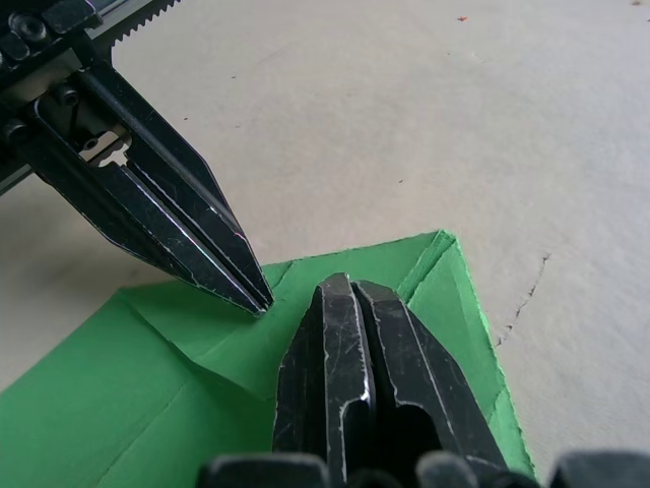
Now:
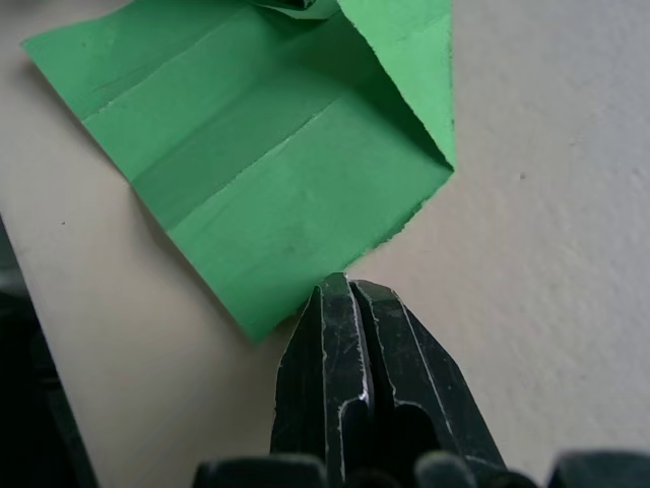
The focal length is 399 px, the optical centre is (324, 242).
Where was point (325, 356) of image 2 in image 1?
on the gripper
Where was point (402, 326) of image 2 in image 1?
on the gripper
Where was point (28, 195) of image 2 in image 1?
out of view
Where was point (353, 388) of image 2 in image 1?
on the gripper
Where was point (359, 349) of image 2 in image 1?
on the gripper
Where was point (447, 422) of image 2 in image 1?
on the gripper
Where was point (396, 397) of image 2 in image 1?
on the gripper
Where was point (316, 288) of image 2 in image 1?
on the gripper
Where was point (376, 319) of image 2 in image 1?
on the gripper
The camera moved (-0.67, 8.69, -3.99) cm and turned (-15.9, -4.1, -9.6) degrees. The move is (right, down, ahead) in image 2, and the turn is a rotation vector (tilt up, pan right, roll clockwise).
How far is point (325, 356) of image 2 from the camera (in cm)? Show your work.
Same point in image 1: it moves with the camera, so can't triangulate
Depth by eye ≈ 6.3 cm
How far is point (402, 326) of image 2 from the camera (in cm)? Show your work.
Same point in image 1: it moves with the camera, so can't triangulate
Depth by eye ≈ 7.0 cm
